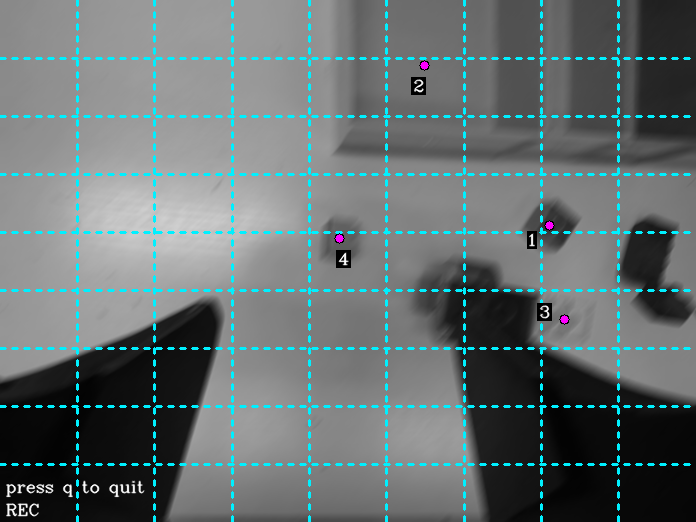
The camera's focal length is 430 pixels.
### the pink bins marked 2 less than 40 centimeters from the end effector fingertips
yep

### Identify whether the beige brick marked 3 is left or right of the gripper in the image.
The answer is right.

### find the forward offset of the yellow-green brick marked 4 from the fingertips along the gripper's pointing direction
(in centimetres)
About 14.3 centimeters, forward only.

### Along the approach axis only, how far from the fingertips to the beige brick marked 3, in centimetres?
8.8 centimeters ahead.

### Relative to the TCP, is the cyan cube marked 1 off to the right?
yep

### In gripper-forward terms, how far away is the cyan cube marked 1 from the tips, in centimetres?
Roughly 18.3 centimeters.

